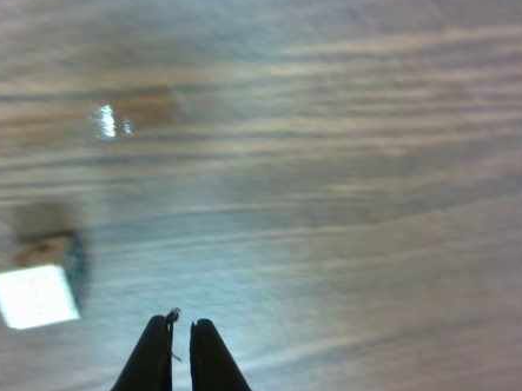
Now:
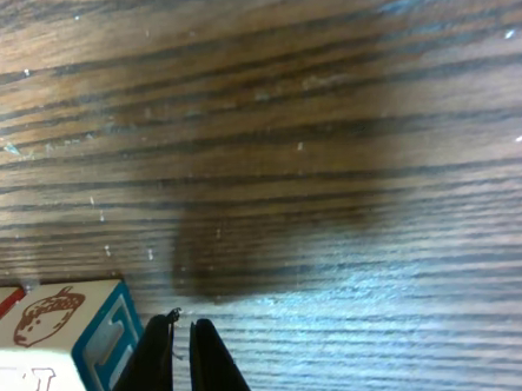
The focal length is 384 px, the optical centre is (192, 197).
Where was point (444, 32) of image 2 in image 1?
[134, 128]
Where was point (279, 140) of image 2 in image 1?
[71, 168]
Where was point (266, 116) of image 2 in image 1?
[64, 157]
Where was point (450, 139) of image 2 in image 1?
[143, 170]
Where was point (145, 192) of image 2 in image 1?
[2, 193]
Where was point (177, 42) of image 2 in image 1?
[19, 120]
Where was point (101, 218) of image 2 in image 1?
out of view
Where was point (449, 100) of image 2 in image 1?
[140, 155]
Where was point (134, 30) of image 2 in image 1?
out of view
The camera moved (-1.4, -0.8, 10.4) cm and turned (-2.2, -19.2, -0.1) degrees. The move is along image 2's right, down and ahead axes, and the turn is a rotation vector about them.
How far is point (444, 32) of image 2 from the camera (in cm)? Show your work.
In image 1: (134, 128)
Lens distortion: small
Corrected for the turn = (134, 128) rotated by (2.2, 19.2, 0.1) degrees = (264, 112)
Parallax in x = 264 - 444 = -180 px
Pixels from centre = 264 - 192 = 72 px
Depth = (focal length * move right - pixels from centre * move ahead) / parallax = (384 * (-1.4) - 72 * 10.4) / (-180) = (-537.6 - 748.8) / (-180) = -1286.4 / (-180) = 7.1 cm
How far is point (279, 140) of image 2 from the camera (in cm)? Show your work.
In image 1: (71, 168)
Lens distortion: small
Corrected for the turn = (71, 168) rotated by (2.2, 19.2, 0.1) degrees = (203, 155)
Parallax in x = 203 - 279 = -76 px
Pixels from centre = 203 - 192 = 11 px
Depth = (focal length * move right - pixels from centre * move ahead) / parallax = (384 * (-1.4) - 11 * 10.4) / (-76) = (-537.6 - 114.4) / (-76) = -652 / (-76) = 8.6 cm
